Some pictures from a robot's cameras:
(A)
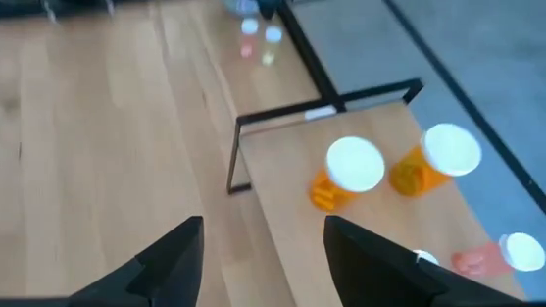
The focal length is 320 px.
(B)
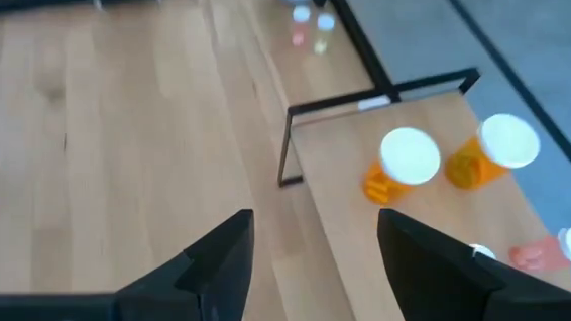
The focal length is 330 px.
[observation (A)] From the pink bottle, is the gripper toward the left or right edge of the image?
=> Left
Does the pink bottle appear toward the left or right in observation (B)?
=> Right
